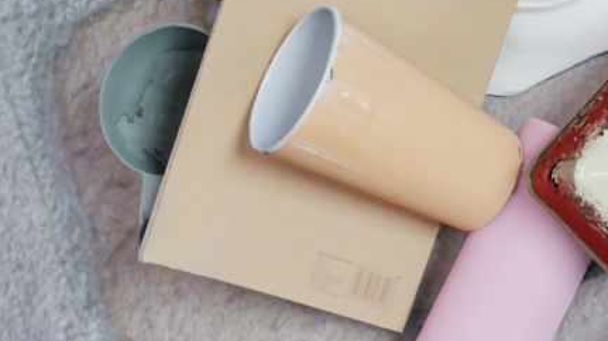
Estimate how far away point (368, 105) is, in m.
0.61
